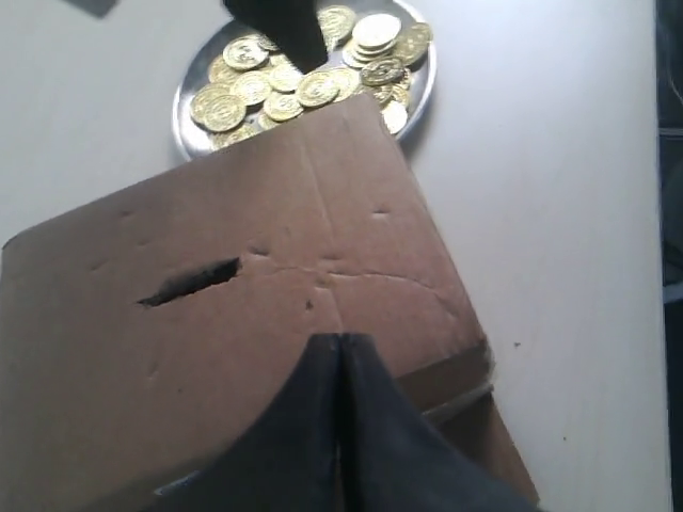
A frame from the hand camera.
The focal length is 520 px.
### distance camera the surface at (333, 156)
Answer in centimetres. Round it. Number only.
24

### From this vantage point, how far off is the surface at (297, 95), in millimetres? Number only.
400

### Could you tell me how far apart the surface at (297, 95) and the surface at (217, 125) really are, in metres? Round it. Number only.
0.07

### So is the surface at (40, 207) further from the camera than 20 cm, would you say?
yes

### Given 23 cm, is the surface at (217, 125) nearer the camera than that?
no

